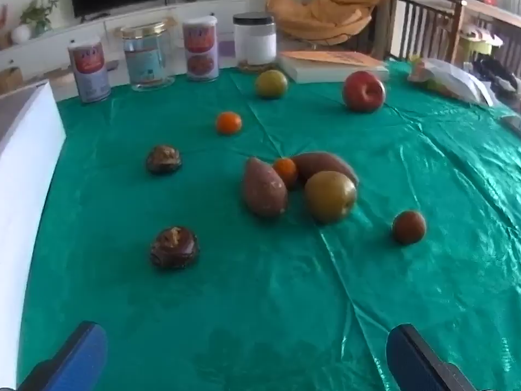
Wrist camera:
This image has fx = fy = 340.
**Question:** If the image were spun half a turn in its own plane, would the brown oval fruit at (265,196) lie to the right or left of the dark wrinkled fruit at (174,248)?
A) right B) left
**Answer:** B)

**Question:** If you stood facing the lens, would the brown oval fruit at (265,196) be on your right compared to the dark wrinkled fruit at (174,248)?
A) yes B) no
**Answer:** B)

